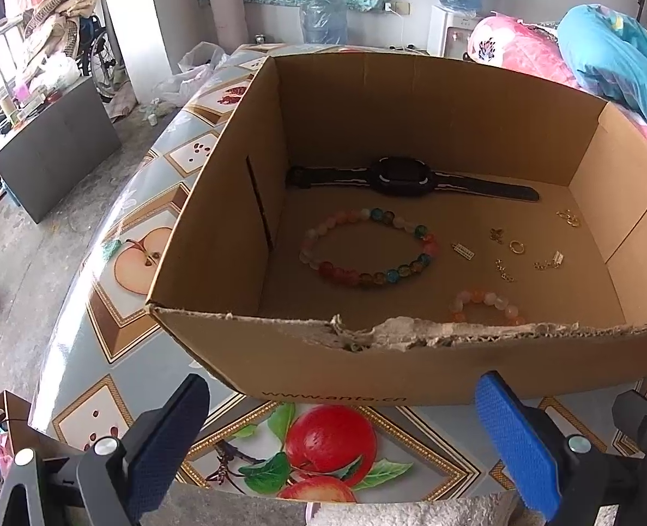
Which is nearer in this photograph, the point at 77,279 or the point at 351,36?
the point at 77,279

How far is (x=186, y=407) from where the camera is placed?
3.47 inches

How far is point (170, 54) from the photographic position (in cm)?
139.7

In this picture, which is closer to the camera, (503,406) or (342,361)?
(503,406)

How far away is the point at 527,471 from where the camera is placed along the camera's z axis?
0.061m

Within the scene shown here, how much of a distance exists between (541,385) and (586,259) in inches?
6.37

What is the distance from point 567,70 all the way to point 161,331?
76.1 centimetres

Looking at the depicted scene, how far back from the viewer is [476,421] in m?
0.167

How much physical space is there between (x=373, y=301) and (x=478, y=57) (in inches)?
35.37

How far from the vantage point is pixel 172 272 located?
10.8 cm

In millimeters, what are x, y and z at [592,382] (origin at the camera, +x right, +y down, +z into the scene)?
(162, 70, 144)

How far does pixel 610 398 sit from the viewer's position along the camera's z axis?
15.8cm

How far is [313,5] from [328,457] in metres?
2.087

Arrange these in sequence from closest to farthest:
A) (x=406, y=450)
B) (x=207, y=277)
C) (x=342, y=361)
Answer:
(x=342, y=361) < (x=207, y=277) < (x=406, y=450)

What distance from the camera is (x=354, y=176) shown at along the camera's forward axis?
287mm

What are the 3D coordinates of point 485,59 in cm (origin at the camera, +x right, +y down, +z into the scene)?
(41.5, -54.8, 68.9)

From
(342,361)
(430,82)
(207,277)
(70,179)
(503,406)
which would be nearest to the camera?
(503,406)

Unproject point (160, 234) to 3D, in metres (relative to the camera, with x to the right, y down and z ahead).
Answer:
(-0.142, -0.026, 0.268)

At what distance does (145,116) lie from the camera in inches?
57.78

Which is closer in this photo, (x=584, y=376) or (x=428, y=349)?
(x=428, y=349)

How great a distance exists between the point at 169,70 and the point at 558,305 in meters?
1.925

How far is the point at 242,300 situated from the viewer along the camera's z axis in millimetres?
184

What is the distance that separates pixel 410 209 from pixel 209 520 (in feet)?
2.190
